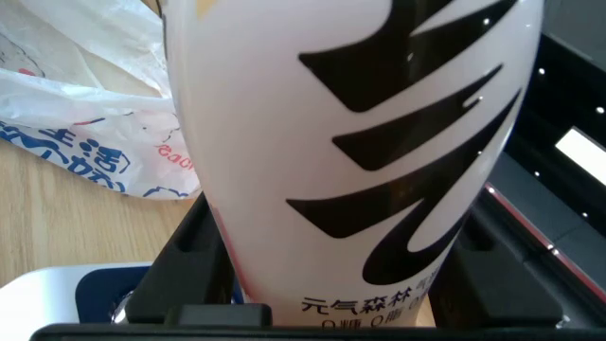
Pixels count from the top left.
* **the surface at x=106, y=31 distance to camera:** 333 mm
* **less depth (the surface at x=91, y=16 vs the surface at x=166, y=315):** the surface at x=166, y=315
* **the surface at x=445, y=218 camera depth:** 64 mm
* **less depth (the surface at x=245, y=215 vs the surface at x=163, y=193):** the surface at x=245, y=215
* **direct distance the surface at x=445, y=218–the surface at x=521, y=319:** 26 mm
* **camera depth of the surface at x=521, y=319:** 63 mm
* **3D dist the surface at x=245, y=215 to the surface at x=163, y=193:** 182 mm
